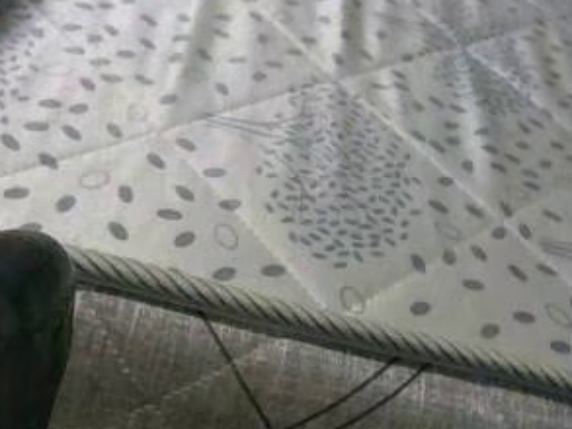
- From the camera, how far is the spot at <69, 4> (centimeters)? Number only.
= 35.5
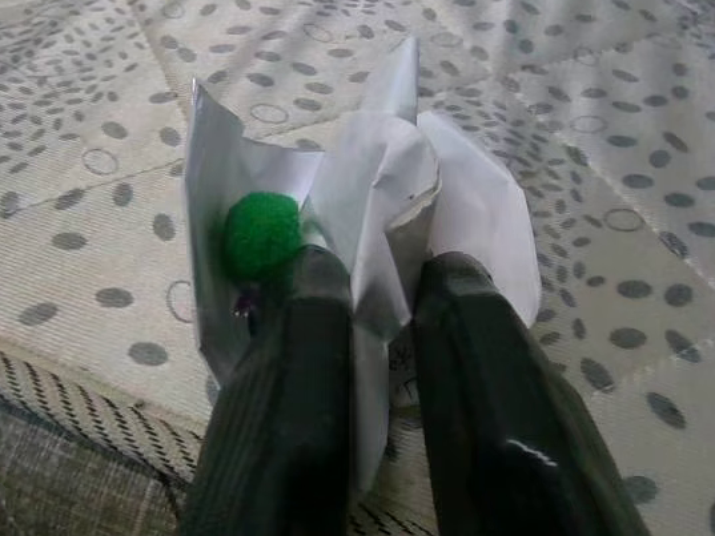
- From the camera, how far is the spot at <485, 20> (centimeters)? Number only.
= 20.6
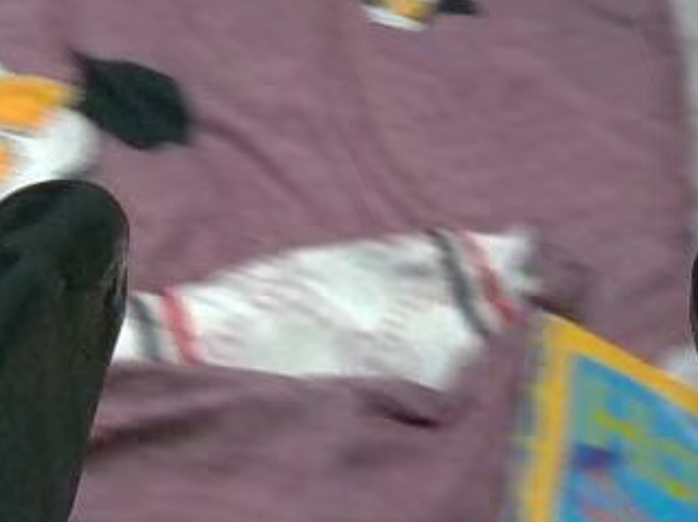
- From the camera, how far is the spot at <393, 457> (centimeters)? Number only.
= 42.5
